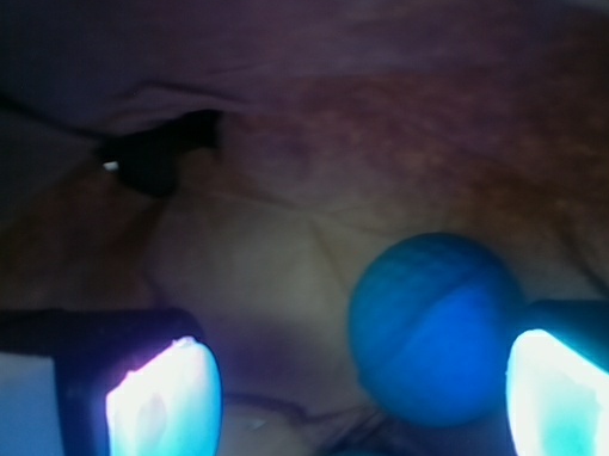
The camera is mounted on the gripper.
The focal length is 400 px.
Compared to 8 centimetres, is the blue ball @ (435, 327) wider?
no
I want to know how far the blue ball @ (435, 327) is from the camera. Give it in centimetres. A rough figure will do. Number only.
7
